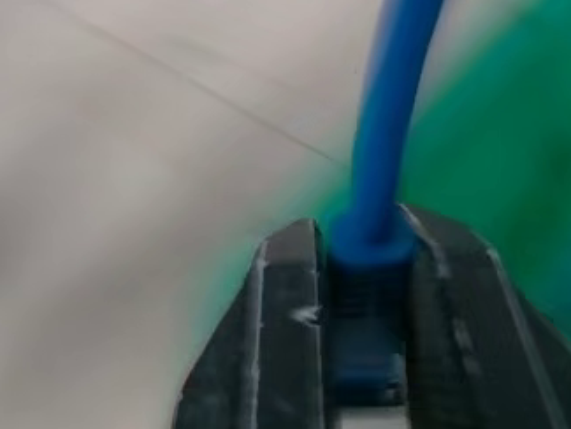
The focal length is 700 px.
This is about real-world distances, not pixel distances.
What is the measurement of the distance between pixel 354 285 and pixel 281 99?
0.227 meters

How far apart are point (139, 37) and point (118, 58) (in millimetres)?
16

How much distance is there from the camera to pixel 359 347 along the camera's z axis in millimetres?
84

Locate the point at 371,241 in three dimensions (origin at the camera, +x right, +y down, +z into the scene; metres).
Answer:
(0.010, 0.003, 0.082)

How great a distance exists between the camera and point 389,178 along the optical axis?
0.256 ft

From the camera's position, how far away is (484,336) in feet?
0.222

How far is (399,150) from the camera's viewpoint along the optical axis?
0.077 meters

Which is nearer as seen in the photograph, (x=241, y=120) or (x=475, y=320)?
(x=475, y=320)

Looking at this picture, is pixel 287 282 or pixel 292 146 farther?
pixel 292 146

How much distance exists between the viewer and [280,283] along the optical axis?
7.5cm

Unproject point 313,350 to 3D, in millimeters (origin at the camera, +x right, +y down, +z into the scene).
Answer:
(3, 13, 67)

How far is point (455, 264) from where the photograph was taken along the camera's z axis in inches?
3.00

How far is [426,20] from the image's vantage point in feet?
0.226

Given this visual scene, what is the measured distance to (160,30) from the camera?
1.170 feet

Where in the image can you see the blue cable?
(434, 2)
